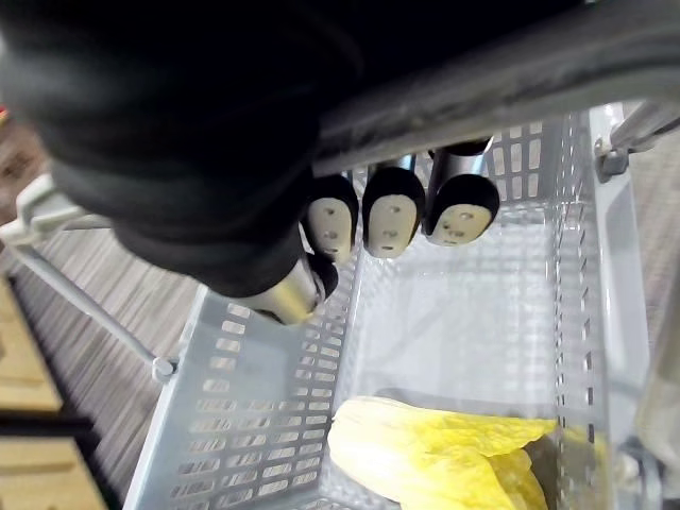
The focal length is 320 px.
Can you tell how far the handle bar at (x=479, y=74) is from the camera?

4.8 centimeters

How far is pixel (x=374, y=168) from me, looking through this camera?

9.1 centimeters

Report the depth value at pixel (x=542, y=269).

29.5 centimeters

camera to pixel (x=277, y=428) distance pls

26.7 centimeters

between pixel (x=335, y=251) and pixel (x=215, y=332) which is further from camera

pixel (x=215, y=332)

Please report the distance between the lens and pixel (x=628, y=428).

12.2 centimeters

